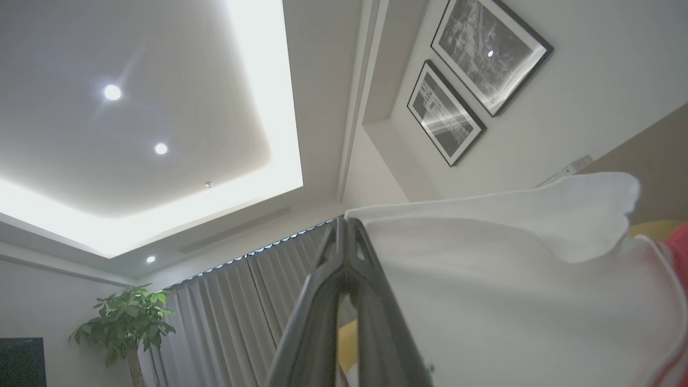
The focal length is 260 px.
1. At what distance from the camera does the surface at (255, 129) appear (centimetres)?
232.1 centimetres
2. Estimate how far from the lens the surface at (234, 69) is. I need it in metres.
1.757 metres
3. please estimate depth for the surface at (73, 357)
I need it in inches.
80.5 inches
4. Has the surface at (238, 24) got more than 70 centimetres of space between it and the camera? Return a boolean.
true
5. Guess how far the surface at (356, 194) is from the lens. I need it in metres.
3.176 metres
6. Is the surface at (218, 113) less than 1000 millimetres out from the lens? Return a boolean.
false
